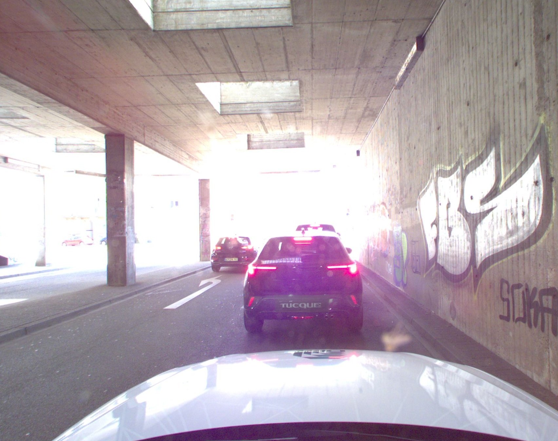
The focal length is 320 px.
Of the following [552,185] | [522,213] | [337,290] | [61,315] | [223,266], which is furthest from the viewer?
[223,266]

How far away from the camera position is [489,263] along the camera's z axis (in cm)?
339

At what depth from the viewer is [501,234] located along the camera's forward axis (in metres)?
3.18

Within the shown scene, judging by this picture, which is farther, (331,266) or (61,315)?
(61,315)

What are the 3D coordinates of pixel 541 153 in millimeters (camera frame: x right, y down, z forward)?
(2328, -590, 2563)

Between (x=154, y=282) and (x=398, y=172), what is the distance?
7.46 metres

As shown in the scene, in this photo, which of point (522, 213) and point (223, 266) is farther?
point (223, 266)

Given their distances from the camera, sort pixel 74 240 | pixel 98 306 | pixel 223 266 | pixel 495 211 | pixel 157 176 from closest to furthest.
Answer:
1. pixel 495 211
2. pixel 98 306
3. pixel 223 266
4. pixel 157 176
5. pixel 74 240

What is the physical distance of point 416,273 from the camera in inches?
239

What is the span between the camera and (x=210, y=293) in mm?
8067

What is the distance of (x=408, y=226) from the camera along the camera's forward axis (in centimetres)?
655

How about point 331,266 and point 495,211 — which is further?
point 331,266

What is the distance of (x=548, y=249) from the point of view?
2501 mm

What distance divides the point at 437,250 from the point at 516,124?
2.50m

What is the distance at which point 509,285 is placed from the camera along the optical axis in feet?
10.1

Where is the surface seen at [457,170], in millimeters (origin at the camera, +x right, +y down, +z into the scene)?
(2547, -706, 4256)

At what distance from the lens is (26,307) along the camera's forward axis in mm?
6750

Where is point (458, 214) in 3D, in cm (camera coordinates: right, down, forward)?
(255, -8, 421)

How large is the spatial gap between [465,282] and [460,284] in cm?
20

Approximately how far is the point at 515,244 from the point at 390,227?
5.24 m

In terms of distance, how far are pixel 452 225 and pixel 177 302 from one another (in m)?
5.75

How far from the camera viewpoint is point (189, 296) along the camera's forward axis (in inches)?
305

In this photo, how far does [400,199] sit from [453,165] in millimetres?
2737
